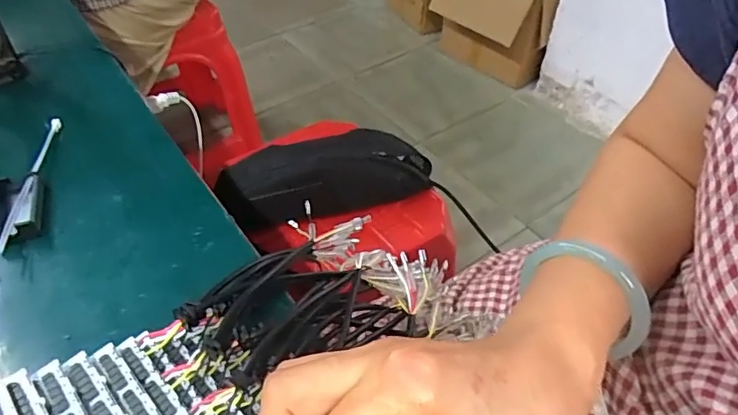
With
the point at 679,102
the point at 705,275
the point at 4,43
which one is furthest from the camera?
the point at 4,43

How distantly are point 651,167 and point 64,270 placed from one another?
37.4 cm

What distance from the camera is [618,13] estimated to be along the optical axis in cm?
138.7

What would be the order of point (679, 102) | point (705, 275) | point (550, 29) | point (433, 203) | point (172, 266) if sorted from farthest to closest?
point (550, 29)
point (433, 203)
point (172, 266)
point (679, 102)
point (705, 275)

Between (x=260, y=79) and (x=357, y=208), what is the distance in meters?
1.166

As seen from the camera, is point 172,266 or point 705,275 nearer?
point 705,275

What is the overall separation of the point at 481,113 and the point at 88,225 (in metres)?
1.459

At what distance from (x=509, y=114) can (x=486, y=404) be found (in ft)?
5.150

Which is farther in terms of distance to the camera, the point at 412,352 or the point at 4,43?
the point at 4,43

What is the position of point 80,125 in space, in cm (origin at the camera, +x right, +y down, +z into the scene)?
(-24.2, -6.9, 42.0)

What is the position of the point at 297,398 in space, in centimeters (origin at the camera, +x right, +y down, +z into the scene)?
(-2.9, 7.5, 20.9)

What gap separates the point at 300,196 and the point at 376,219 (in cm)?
10.5

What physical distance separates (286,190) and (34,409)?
0.418 metres

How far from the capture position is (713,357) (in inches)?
10.75

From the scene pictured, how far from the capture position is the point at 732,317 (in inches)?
8.22

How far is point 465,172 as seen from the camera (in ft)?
4.831

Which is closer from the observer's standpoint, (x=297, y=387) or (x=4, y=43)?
(x=297, y=387)

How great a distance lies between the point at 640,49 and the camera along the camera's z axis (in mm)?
1413

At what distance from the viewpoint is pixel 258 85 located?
1660 millimetres

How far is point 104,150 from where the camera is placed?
39.7 centimetres

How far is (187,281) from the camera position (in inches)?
12.69

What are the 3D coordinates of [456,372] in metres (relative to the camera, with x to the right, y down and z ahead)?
(0.033, 0.062, 0.199)

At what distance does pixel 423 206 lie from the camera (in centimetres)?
70.0
